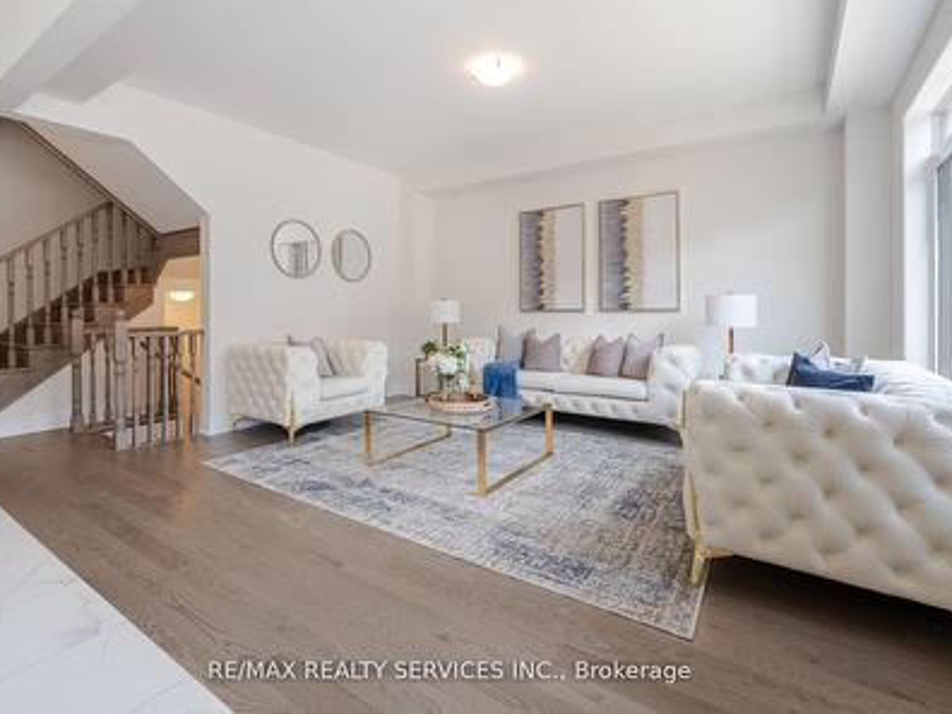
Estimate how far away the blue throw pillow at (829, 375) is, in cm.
237.5
